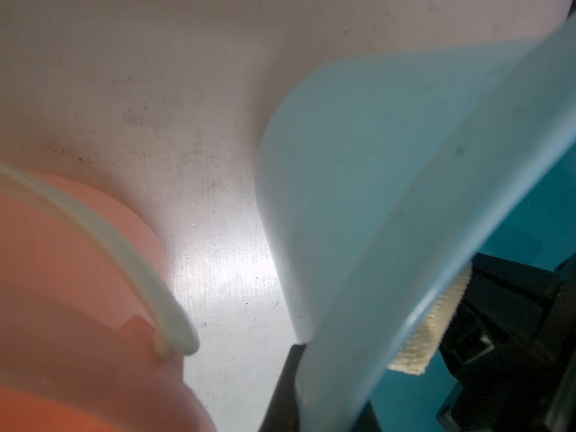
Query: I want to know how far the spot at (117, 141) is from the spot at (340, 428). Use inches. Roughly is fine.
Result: 9
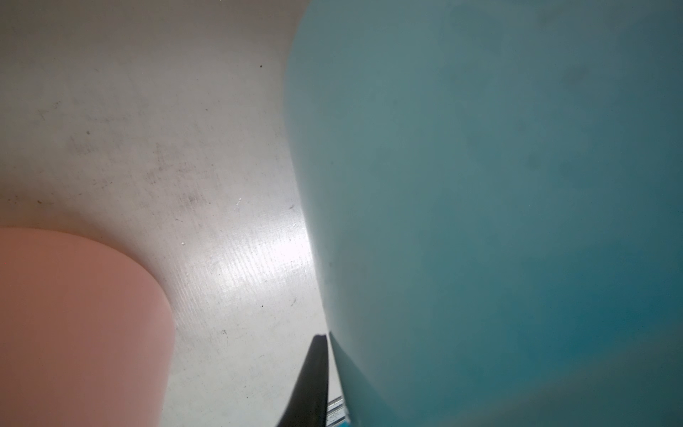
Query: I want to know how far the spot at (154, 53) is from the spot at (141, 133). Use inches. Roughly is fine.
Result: 2
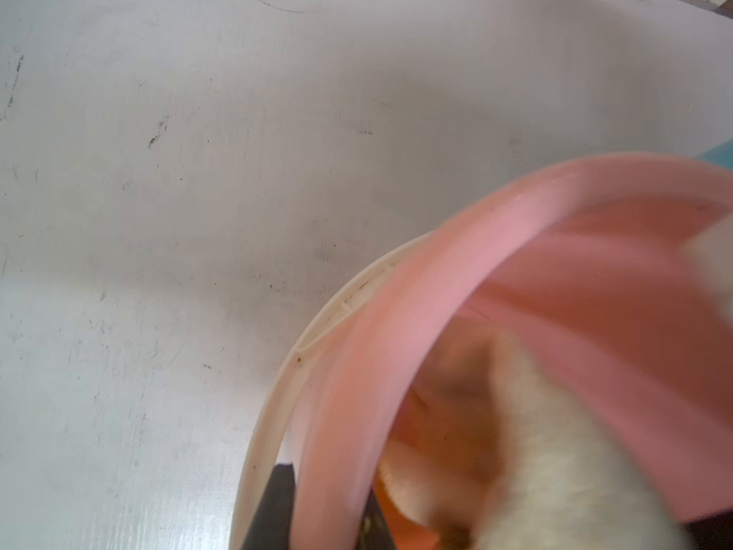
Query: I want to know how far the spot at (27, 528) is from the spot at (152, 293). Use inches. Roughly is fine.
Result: 6
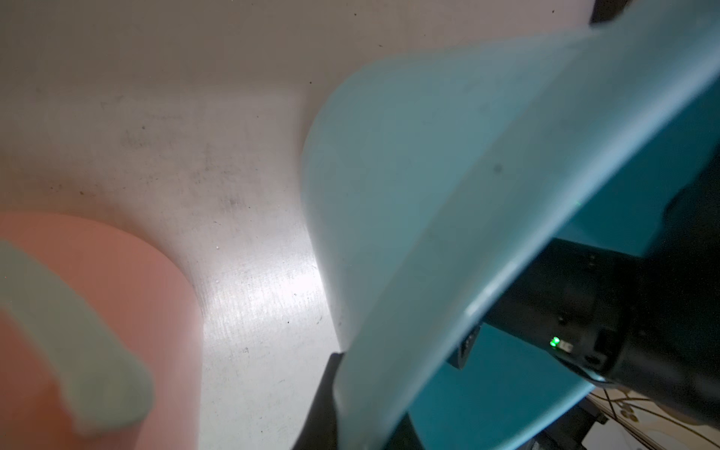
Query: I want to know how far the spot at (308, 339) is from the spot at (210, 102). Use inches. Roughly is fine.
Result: 9
